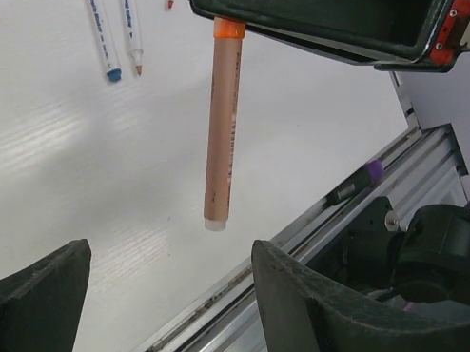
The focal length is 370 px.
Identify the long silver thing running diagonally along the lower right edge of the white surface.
It is a grooved metal rail.
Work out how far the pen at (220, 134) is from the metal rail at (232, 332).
That's roughly 26.2 centimeters.
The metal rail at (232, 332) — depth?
The depth is 36.2 centimeters.
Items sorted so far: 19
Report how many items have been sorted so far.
19 items
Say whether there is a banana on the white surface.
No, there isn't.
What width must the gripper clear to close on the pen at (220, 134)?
I'd estimate 1.0 centimeters.
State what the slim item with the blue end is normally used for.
Writing or drawing
